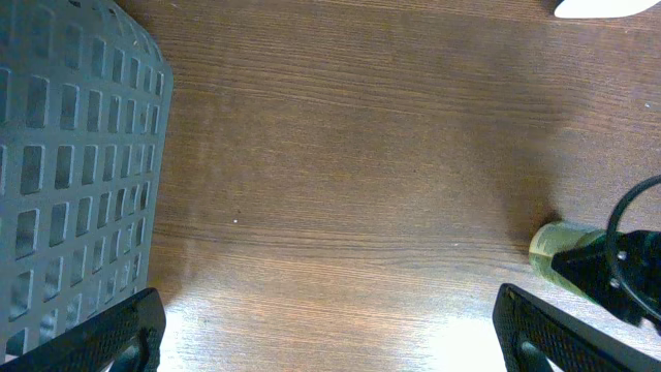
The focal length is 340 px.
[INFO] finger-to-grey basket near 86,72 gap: 22 cm
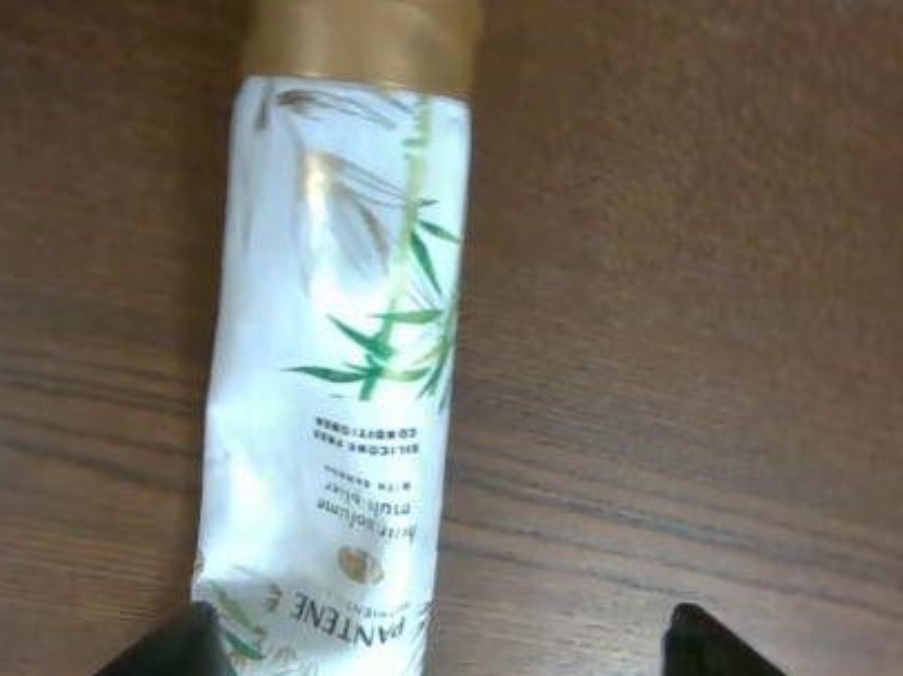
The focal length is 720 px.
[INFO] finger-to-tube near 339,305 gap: 7 cm
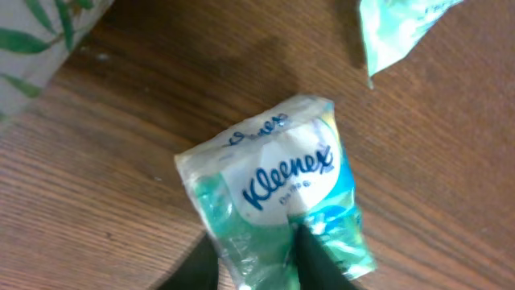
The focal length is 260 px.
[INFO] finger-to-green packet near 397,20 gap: 9 cm
